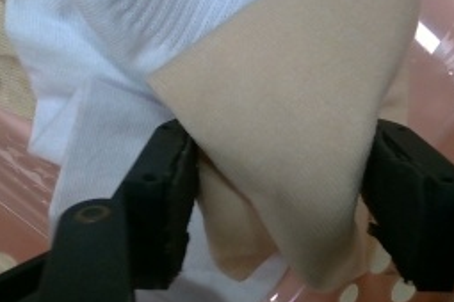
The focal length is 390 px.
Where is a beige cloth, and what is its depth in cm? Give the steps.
Position in the image: (273, 91)
Opposite edges: (171, 62), (380, 105)
Size in pixels = √((380 − 171)² + (105 − 62)²) = 213 px
True size ≈ 4.3 cm
Distance from the camera = focal length × true size / size in pixels = 390 × 4.3 / 213 = 7.9 cm
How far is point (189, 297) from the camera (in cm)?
13.3
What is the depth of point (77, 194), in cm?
11.7
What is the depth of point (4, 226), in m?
0.130
